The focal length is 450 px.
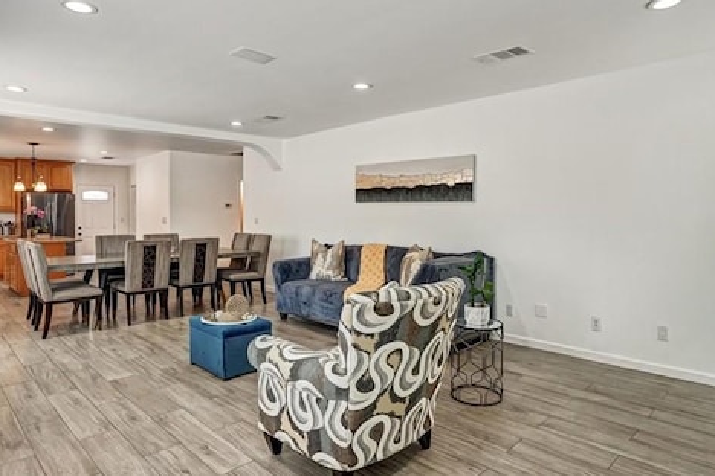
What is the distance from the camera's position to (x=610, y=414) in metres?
2.97

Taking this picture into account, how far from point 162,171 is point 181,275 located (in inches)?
154

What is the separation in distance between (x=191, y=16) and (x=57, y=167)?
8782mm

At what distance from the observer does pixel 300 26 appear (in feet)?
9.37

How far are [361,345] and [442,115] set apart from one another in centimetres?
376

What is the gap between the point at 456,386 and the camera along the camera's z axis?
3.46 metres

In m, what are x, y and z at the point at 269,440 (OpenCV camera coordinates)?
(-0.48, 1.11, 2.51)

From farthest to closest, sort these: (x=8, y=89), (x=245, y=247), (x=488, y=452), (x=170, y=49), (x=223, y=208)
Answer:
(x=223, y=208) → (x=245, y=247) → (x=8, y=89) → (x=170, y=49) → (x=488, y=452)

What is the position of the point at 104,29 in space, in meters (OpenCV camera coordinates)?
(-1.63, -1.35, 2.89)

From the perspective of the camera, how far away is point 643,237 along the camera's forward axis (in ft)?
12.1

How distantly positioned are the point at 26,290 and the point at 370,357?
22.8ft

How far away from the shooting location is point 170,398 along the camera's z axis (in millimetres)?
3256

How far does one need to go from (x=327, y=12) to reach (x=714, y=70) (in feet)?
9.62

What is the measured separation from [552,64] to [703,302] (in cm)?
219

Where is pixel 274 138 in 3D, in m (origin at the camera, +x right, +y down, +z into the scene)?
(-1.31, -1.59, 7.08)

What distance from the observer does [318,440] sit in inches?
85.0

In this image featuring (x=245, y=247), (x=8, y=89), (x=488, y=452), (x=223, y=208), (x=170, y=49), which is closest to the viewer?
(x=488, y=452)

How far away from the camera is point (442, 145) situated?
509 cm

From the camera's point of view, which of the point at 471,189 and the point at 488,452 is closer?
the point at 488,452

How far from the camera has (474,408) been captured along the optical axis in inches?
121

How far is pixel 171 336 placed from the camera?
15.8 feet

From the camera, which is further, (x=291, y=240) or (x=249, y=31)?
(x=291, y=240)

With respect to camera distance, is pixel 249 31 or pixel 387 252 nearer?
pixel 249 31
